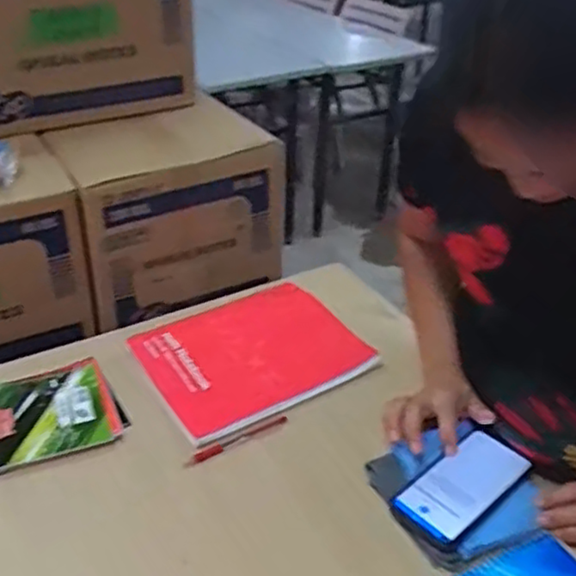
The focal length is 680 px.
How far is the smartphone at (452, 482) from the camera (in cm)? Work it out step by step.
Edge pixels: (417, 532), (505, 444)
Real span across the line of sight ≈ 13.3 cm
Apparent span = √((505 − 417)² + (532 − 444)²) = 124 px
Distance = focal length × real span / apparent span = 680 × 13.3 / 124 = 72.9 cm
